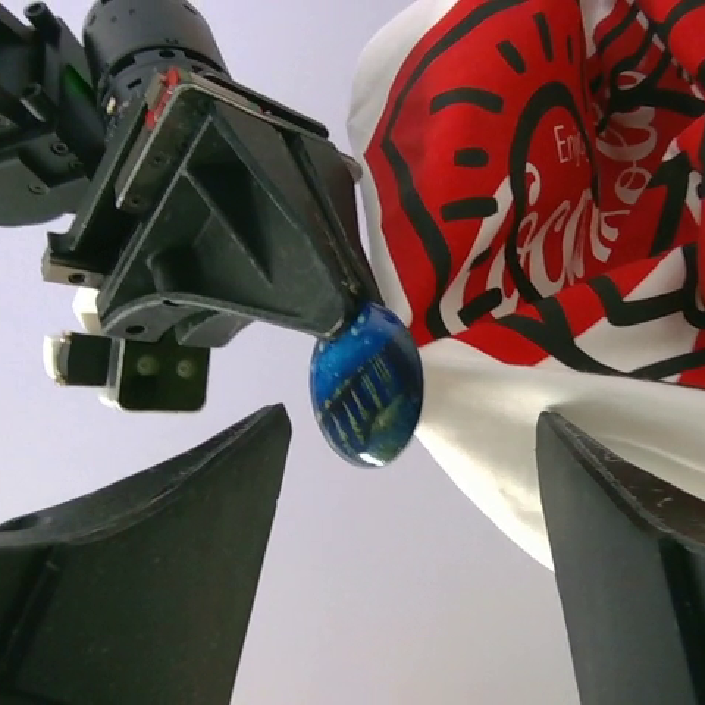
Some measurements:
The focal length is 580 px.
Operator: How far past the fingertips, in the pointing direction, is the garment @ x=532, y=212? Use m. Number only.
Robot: 0.081
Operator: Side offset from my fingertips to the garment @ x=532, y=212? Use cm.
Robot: right 3.8
